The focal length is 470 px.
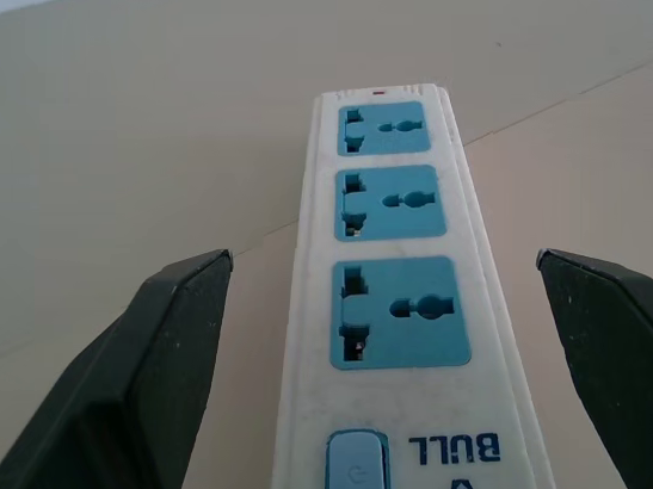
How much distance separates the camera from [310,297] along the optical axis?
108mm

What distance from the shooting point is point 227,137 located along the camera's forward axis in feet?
0.711

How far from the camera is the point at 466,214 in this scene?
0.120m

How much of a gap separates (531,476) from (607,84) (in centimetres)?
21.6

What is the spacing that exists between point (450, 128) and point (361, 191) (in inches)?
1.58

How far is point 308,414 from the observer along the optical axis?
91 mm

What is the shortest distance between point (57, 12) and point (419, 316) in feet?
1.236

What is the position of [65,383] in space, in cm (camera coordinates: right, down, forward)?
(-3.4, 1.8, 6.2)

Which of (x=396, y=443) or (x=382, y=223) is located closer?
(x=396, y=443)

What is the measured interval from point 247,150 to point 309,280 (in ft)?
0.372

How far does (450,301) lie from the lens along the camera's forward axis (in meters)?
0.105

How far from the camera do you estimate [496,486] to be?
7.9 cm

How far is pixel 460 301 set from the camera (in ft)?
0.338

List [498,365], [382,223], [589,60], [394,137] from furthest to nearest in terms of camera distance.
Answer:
[589,60] > [394,137] > [382,223] > [498,365]

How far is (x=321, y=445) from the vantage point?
0.284 ft

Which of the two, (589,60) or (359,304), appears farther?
(589,60)

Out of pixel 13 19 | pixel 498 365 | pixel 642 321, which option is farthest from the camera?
pixel 13 19

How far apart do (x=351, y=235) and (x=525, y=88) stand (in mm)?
157

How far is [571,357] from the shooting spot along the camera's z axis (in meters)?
0.091

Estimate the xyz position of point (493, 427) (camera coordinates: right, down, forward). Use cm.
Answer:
(3.0, 3.3, 8.5)

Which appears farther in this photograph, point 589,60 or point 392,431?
point 589,60

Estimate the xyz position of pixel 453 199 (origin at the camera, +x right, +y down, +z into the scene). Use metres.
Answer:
(0.034, -0.012, 0.124)

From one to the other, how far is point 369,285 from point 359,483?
4.2cm
